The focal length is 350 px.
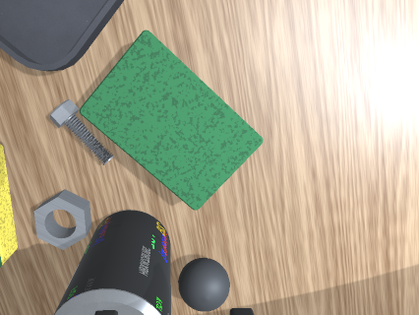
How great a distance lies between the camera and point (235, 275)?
1.018ft

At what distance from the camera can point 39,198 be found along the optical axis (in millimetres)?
276

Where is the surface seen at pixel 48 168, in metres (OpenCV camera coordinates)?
(-0.130, 0.009, 0.272)

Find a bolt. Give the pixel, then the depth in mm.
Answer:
[77,126], 256 mm

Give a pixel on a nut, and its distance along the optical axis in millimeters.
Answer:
(58, 232), 273 millimeters

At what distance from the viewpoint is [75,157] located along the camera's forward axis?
0.894 feet

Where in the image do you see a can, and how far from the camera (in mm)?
[123, 286], 178 mm

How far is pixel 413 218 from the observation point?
316mm

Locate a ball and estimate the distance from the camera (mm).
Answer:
(204, 284), 265 mm

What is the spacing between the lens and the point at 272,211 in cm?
30.1

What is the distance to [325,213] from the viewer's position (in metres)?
0.306

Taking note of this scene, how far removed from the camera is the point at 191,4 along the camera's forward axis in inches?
10.22

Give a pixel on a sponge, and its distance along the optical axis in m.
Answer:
(170, 121), 0.240 m

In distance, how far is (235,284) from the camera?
31.2 centimetres

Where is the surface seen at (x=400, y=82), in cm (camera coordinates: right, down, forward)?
(14.3, -5.6, 29.0)

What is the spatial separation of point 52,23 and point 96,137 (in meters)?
0.086
